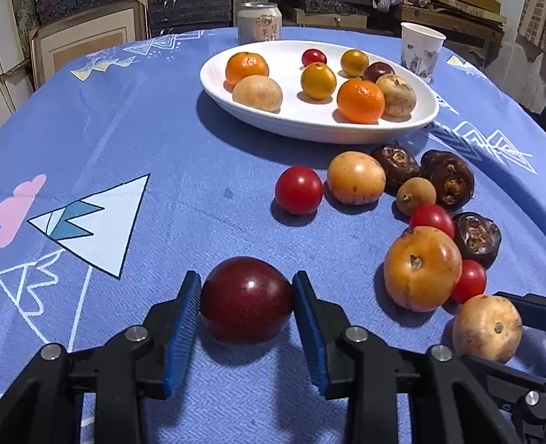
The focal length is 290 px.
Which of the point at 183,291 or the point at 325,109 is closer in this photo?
the point at 183,291

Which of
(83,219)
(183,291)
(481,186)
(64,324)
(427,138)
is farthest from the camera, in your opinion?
(427,138)

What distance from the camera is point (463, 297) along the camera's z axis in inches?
5.36

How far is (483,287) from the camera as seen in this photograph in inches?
5.31

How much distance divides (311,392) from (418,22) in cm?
149.5

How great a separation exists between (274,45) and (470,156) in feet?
0.943

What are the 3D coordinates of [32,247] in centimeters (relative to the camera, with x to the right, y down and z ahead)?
(-17.7, 2.2, 16.0)

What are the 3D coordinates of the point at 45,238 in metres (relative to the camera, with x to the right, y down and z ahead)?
(-0.168, 0.014, 0.167)

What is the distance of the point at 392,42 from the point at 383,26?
2.954ft

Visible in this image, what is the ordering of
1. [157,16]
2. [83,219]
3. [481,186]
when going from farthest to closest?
[157,16] → [481,186] → [83,219]

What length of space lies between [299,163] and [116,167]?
6.06 inches

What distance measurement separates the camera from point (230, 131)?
9.94 inches

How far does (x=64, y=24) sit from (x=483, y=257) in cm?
158.8

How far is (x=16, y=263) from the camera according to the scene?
14.9 centimetres

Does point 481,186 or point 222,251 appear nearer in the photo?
point 222,251

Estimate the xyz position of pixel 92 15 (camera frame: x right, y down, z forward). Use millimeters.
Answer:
(-782, -920, 860)

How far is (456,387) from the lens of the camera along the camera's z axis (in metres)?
0.057

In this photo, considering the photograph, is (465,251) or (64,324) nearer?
(64,324)

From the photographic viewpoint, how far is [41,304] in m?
0.134

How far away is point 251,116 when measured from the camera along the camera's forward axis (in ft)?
0.712

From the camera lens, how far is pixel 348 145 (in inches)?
9.39

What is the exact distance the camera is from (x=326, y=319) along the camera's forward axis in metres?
0.091

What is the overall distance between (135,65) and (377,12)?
1258 mm
